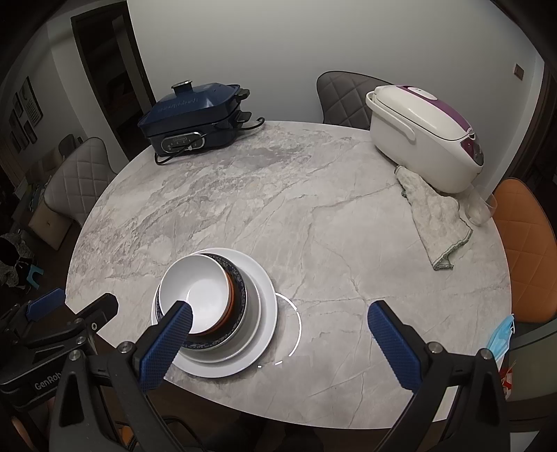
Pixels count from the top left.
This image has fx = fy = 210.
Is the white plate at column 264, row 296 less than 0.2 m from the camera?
no
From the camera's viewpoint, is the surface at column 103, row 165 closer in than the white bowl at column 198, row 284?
no
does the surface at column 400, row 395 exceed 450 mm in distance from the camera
no
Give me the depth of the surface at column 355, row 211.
41.8 cm
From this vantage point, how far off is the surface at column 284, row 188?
46.4 cm
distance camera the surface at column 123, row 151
159.1 cm
